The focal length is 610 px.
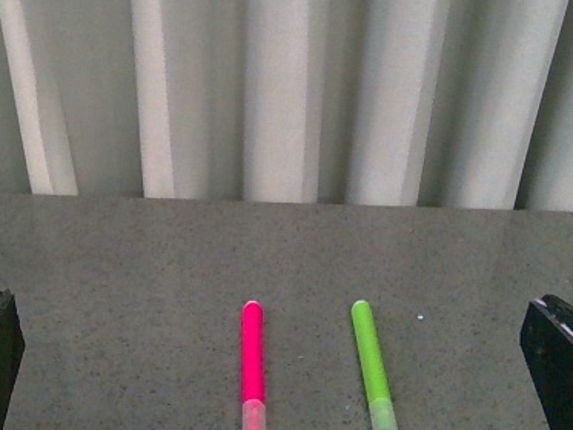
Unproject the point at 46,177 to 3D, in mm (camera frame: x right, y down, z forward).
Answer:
(-256, -40, 628)

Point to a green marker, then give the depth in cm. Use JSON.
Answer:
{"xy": [372, 380], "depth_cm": 44.2}

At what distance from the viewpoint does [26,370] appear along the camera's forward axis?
439 mm

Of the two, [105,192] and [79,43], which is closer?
[79,43]

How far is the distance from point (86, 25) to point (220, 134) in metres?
0.179

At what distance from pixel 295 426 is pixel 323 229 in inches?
9.42

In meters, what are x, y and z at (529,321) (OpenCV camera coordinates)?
(0.039, 0.017, 0.105)

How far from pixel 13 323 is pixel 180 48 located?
1.647 ft

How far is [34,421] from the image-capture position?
405mm

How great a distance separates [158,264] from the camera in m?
0.555

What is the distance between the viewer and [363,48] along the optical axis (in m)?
0.603

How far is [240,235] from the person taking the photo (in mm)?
601

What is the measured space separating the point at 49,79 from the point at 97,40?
6.1 centimetres

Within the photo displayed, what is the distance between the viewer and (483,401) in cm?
44.9

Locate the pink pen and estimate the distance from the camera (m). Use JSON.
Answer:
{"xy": [252, 377], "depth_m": 0.435}

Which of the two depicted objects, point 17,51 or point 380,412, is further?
point 17,51

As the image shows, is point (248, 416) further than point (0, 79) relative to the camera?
No

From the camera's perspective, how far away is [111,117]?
63.3 cm

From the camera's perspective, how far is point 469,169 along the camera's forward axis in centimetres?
66.5
